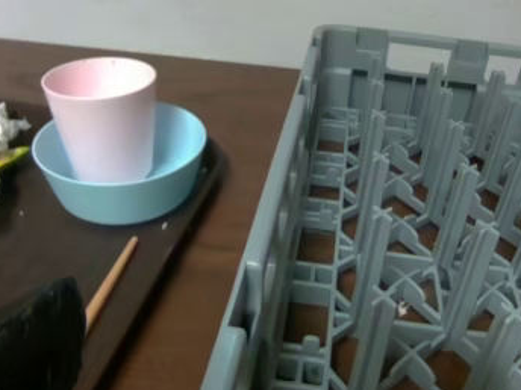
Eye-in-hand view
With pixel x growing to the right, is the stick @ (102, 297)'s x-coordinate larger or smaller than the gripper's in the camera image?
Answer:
smaller
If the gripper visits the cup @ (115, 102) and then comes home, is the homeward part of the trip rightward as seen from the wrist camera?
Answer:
yes
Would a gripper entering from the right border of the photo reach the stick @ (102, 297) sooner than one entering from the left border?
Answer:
no
